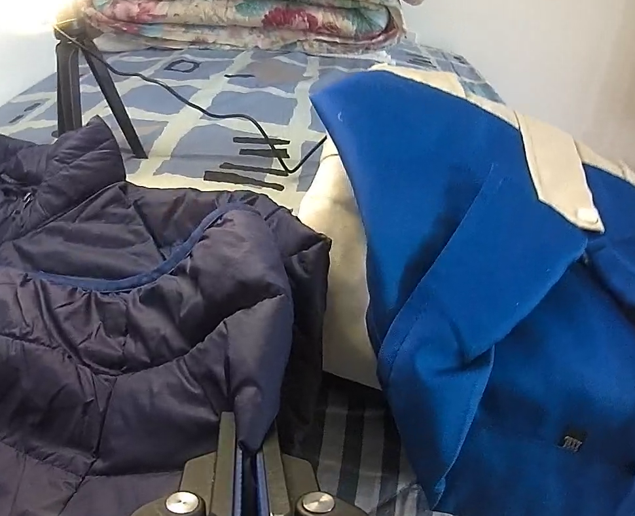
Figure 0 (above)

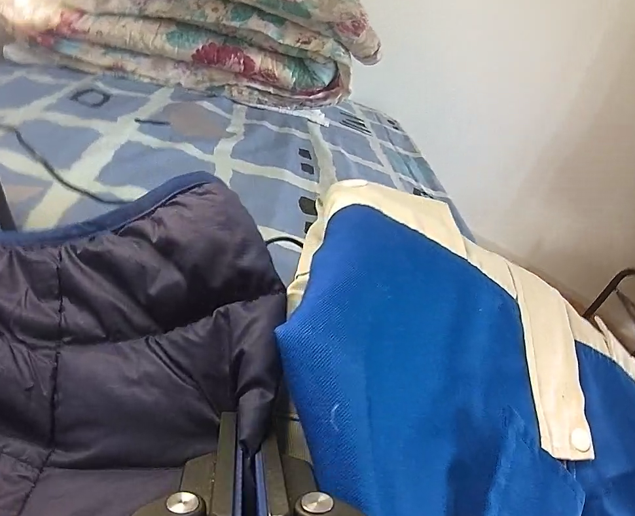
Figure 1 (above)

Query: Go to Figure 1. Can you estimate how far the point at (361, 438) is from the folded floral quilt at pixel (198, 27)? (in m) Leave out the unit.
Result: 0.751
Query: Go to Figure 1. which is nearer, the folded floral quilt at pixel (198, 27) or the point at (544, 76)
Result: folded floral quilt at pixel (198, 27)
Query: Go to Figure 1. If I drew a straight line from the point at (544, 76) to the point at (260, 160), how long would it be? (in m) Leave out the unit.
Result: 1.038
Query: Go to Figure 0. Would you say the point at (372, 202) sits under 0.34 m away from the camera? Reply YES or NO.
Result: YES
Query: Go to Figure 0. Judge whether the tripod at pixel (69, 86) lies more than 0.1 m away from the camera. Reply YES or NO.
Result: YES
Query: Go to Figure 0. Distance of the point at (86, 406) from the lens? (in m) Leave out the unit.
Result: 0.142
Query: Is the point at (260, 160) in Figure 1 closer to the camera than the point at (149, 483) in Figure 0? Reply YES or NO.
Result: NO
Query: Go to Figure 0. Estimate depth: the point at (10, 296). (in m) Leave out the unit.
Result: 0.164
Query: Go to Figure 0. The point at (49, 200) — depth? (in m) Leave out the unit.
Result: 0.260
